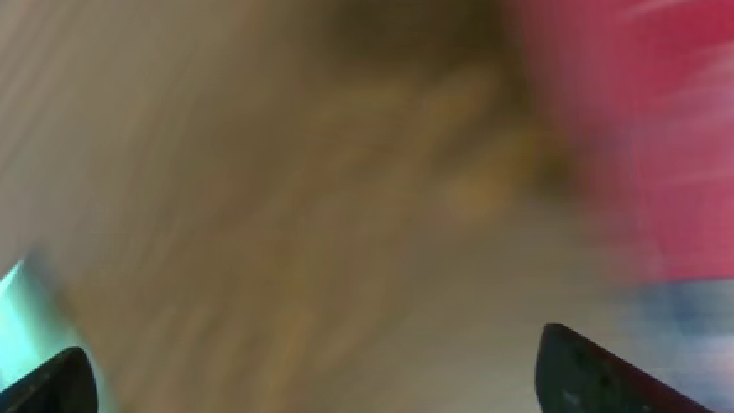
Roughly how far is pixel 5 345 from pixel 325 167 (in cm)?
23.5

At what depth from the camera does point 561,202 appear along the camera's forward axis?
162 mm

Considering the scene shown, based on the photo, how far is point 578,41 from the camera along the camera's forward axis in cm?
15.7

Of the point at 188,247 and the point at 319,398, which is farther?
the point at 188,247

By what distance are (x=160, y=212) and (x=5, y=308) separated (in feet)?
0.460

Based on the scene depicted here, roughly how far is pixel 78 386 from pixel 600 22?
6.01 inches

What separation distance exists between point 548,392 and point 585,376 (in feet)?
0.045

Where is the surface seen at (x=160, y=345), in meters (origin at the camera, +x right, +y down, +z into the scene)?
(-0.093, 0.062, 0.238)

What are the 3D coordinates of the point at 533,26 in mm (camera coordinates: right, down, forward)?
(47, -52, 161)

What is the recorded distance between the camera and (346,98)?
0.188m

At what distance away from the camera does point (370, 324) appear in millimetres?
192

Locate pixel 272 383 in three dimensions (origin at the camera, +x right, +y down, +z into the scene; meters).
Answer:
(-0.037, 0.069, 0.212)

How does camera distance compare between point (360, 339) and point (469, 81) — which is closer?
point (469, 81)

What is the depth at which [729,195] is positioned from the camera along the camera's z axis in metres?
0.146

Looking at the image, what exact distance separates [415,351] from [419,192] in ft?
0.174

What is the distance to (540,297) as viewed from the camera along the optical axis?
0.167 meters

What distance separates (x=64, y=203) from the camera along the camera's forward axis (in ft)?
0.852

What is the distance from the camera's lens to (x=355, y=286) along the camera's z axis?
19.3 cm

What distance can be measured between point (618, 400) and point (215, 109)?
0.180 meters

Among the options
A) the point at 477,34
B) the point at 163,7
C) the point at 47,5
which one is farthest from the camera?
the point at 47,5

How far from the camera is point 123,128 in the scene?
0.238 m

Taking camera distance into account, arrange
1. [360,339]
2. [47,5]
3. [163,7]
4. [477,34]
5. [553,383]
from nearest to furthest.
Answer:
[553,383] → [477,34] → [360,339] → [163,7] → [47,5]

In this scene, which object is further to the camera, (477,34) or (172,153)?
(172,153)
